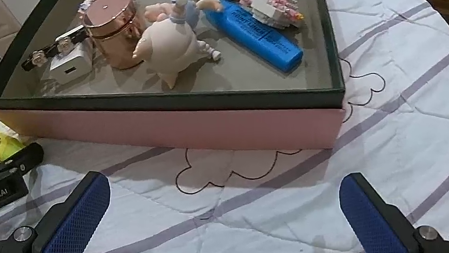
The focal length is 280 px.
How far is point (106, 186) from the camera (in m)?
0.104
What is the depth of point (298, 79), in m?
0.193
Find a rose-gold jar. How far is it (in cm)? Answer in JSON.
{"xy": [110, 15], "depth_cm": 19.3}
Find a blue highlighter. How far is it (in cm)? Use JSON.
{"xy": [259, 37], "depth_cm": 20.4}
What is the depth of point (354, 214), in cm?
9.2
